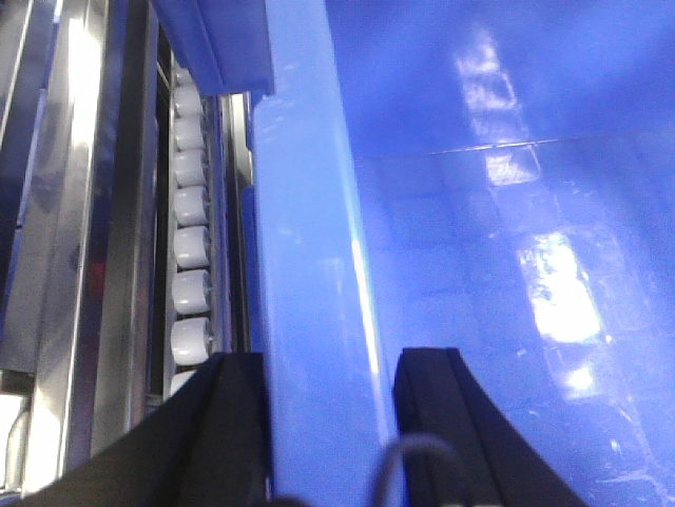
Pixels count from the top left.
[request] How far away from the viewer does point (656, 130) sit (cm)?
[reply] 32.4 cm
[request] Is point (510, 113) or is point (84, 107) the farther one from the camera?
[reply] point (84, 107)
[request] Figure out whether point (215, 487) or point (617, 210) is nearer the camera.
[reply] point (215, 487)
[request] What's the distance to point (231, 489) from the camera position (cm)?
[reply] 7.2 cm
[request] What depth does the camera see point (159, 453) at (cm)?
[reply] 7.7 cm
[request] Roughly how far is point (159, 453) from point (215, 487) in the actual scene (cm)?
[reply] 1.0 cm
